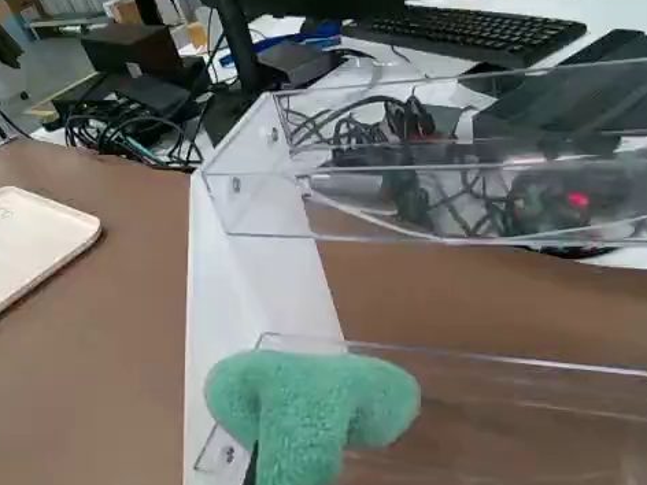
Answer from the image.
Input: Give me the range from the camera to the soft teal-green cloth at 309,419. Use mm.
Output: ~130 millimetres
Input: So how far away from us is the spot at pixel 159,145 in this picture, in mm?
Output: ~800 millimetres
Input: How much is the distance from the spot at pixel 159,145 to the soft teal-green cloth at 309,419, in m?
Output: ~0.736 metres
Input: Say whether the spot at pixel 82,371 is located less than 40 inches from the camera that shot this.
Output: Yes
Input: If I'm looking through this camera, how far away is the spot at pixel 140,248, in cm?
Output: ~59.9 centimetres
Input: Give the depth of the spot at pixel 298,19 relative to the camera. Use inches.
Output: ~46.8 inches
